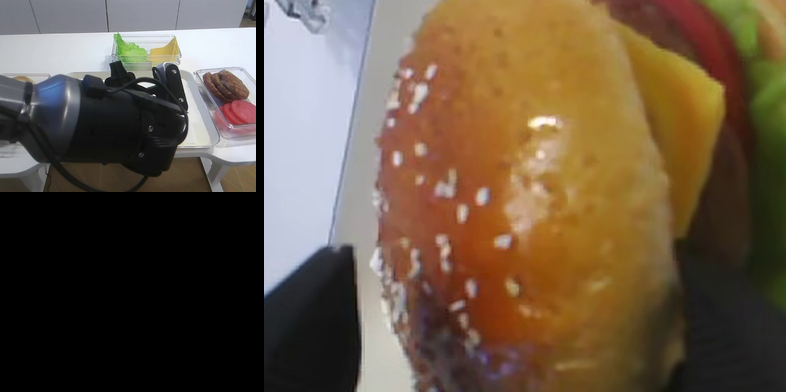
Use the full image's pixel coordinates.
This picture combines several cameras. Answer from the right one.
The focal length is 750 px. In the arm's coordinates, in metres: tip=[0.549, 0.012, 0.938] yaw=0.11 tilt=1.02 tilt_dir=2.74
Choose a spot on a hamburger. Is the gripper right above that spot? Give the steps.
Hamburger: at (525, 218)
Where the gripper would land: (502, 325)
Offset right in the picture: about 0.022 m
Offset up in the picture: about 0.018 m
Picture right, in the arm's axes = (cos(yaw), sin(yaw)) = (cos(0.11), sin(0.11)) = (0.994, 0.110)
Picture up, in the arm's axes = (-sin(yaw), cos(yaw)) = (-0.110, 0.994)
Move = offset right * picture right + offset up * picture up = 0.022 * (0.994, 0.110) + 0.018 * (-0.110, 0.994) = (0.020, 0.020) m
Goal = tip + move = (0.549, 0.012) + (0.020, 0.020) = (0.569, 0.032) m
Length of the move = sqrt(0.020^2 + 0.020^2) = 0.028 m
Lined up (within 0.02 m)? 0.028 >= 0.02, so no
